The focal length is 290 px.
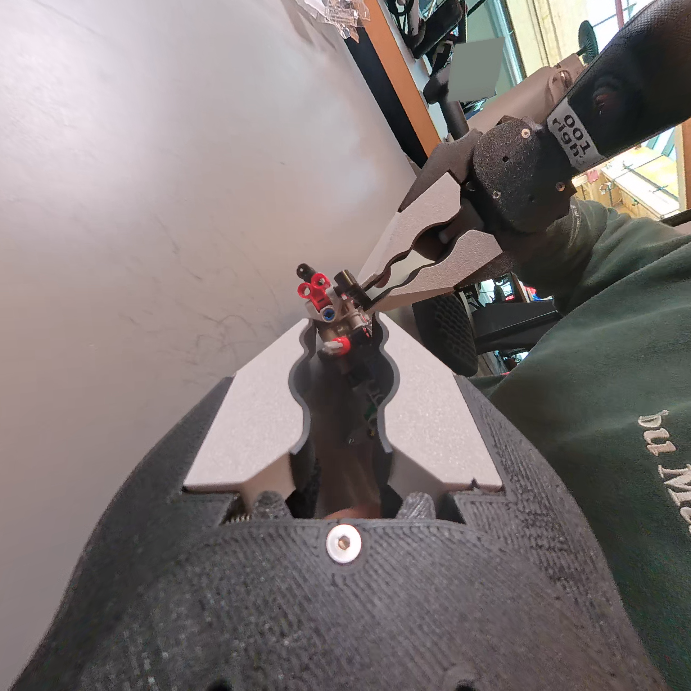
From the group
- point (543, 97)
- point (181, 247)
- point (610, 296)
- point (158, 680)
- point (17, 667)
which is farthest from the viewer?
point (543, 97)

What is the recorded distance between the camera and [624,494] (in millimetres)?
200

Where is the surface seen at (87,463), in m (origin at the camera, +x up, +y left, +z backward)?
(-0.035, 0.077, -0.086)

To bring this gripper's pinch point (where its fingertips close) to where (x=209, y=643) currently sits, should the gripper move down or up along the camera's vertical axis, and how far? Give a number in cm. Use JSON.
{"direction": "down", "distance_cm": 5.5}

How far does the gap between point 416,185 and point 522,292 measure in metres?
3.308

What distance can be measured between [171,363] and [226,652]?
0.097 m

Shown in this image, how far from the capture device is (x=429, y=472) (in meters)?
0.066

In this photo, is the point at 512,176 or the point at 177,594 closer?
the point at 177,594

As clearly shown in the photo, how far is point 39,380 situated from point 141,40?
0.594 ft

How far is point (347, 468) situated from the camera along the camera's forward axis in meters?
0.171

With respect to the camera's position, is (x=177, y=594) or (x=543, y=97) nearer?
(x=177, y=594)

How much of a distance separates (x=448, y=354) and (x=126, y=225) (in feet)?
1.032

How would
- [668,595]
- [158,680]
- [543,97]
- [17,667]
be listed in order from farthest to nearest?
[543,97], [668,595], [17,667], [158,680]

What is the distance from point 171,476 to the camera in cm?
6.4

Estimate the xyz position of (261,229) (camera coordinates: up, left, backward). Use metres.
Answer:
(0.071, 0.052, -0.177)

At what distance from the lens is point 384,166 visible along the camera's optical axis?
430 mm

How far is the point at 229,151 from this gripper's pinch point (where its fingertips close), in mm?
128

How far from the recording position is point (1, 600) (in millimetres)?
68

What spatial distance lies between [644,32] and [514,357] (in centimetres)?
336.7

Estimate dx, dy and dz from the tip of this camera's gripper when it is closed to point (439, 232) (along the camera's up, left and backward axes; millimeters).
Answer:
(67, -68, -57)

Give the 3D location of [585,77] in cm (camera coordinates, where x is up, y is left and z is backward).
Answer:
(12.4, -11.1, -13.4)

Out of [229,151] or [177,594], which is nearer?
[177,594]

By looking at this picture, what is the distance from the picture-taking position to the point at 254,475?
0.064 metres

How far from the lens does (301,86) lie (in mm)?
286

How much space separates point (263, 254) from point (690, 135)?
20.610 feet

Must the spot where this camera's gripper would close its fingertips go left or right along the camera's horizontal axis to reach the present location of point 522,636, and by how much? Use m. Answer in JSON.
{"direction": "right", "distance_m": 0.025}

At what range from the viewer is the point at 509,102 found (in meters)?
0.570
